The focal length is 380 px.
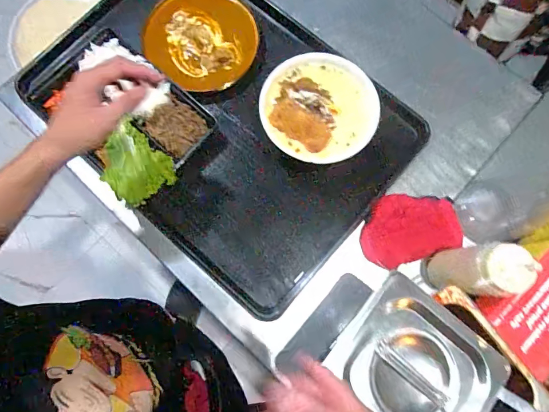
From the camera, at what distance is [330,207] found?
1.926ft

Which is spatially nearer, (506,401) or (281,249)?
(506,401)

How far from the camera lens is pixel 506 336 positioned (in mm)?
497

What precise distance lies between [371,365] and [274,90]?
41.0cm

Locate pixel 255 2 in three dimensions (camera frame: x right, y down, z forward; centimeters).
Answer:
(-3.8, -38.6, 72.4)

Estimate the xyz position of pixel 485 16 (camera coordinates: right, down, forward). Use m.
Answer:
(0.461, -0.416, 0.853)

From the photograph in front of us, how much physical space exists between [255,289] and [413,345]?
243mm

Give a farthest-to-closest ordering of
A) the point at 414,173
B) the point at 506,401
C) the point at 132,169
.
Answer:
the point at 414,173, the point at 132,169, the point at 506,401

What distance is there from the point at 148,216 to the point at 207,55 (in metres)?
0.296

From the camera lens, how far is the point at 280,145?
0.584 meters

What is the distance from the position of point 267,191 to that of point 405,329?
0.901 feet

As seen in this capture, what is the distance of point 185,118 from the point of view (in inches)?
24.88

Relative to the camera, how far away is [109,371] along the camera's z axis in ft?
1.131

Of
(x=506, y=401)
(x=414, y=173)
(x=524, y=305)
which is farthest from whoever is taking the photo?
(x=414, y=173)

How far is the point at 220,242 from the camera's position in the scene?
60.5 centimetres

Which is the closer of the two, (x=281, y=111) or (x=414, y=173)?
(x=281, y=111)

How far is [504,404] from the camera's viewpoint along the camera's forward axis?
1.442 ft

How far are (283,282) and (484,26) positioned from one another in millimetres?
733

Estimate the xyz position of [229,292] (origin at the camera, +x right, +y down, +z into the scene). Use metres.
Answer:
(-0.071, 0.133, 0.595)

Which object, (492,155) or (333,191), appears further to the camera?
(492,155)

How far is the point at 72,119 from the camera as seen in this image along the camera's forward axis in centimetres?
40.9

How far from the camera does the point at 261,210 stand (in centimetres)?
59.9

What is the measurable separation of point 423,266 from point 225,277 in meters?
0.310
